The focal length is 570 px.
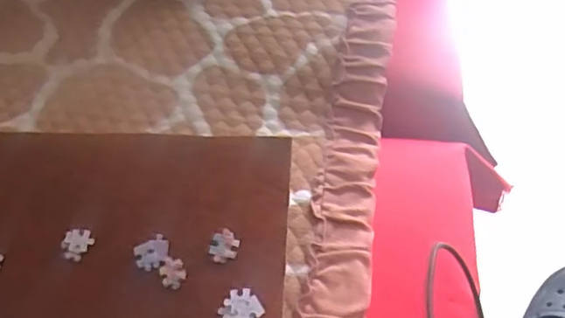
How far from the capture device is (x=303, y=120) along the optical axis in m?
0.65

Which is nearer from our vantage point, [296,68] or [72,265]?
[72,265]

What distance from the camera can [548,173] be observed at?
4.952 feet

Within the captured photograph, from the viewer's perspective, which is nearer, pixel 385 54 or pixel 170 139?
pixel 170 139

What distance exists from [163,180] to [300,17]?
0.936 feet

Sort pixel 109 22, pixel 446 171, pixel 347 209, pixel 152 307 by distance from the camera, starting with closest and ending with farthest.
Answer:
pixel 152 307 → pixel 347 209 → pixel 446 171 → pixel 109 22

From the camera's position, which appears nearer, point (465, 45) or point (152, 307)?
point (152, 307)

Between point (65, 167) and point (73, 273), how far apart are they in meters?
0.11

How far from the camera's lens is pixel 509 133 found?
1.59m

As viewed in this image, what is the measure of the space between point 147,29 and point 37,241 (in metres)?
0.29

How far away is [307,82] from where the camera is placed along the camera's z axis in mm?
662

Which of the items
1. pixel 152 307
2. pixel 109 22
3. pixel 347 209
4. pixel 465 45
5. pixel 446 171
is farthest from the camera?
pixel 465 45

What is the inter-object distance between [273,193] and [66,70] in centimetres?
31.9

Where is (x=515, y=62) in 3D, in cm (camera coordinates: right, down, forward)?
(68.9, -28.6, 168.9)

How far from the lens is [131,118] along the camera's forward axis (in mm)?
640

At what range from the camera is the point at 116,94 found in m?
0.66

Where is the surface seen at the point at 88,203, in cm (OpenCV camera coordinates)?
(-18.8, 4.4, 55.3)

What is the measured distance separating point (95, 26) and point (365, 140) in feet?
1.18

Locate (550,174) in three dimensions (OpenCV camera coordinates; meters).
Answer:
(0.706, 0.040, 1.506)

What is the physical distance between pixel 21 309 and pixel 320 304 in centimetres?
26.8

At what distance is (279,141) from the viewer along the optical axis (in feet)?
1.78

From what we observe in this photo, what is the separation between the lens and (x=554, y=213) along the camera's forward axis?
4.831ft

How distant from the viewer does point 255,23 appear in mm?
701
